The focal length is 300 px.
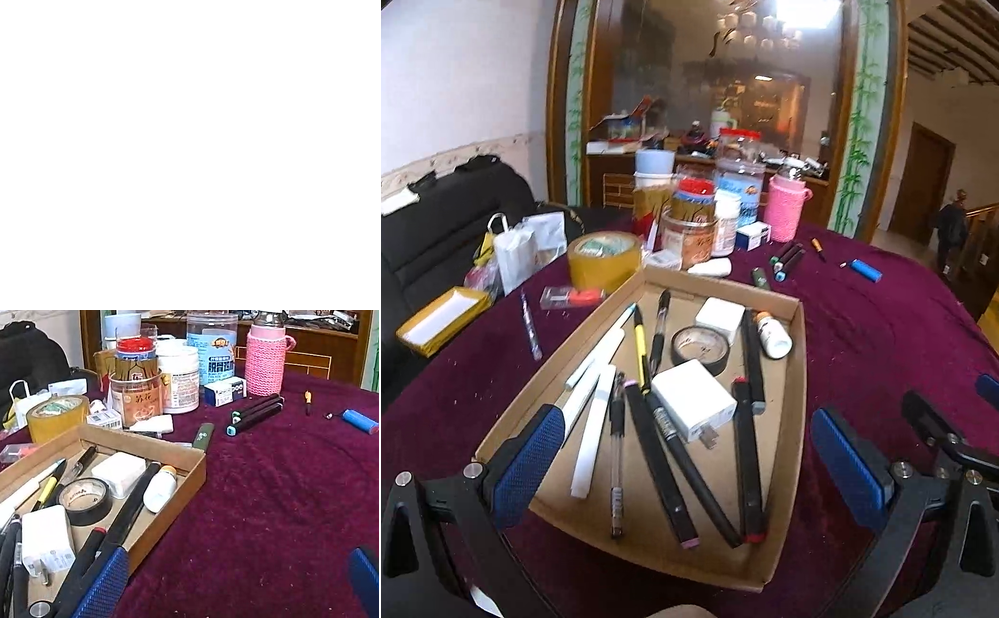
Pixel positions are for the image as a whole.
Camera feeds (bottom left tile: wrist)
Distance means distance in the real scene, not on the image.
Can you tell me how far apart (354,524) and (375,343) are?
124.7cm

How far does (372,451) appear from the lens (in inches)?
15.63

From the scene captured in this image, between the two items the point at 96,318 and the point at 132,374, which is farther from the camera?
the point at 96,318

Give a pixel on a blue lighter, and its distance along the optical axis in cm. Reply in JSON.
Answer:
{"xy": [361, 421], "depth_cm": 45.9}

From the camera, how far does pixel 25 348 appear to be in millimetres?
1246

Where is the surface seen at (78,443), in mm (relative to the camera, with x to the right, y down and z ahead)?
(-160, -29, 409)

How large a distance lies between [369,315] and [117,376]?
1.10m

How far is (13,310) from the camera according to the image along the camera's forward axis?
51.36 inches

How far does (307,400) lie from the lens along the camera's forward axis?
0.56 metres

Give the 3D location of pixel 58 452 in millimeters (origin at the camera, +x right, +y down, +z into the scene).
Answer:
(-179, -15, 382)

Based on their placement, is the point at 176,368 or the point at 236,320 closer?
the point at 176,368

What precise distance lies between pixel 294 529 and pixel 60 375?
4.941ft

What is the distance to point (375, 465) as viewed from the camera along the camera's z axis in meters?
0.36

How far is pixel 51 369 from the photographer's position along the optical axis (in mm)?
1389

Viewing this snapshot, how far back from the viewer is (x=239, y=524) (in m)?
0.29

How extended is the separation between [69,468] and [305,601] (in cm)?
31.8

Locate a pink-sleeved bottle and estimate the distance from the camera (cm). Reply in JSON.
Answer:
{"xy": [266, 360], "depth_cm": 53.9}

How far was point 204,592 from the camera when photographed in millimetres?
222

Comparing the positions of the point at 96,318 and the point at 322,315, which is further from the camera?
the point at 96,318
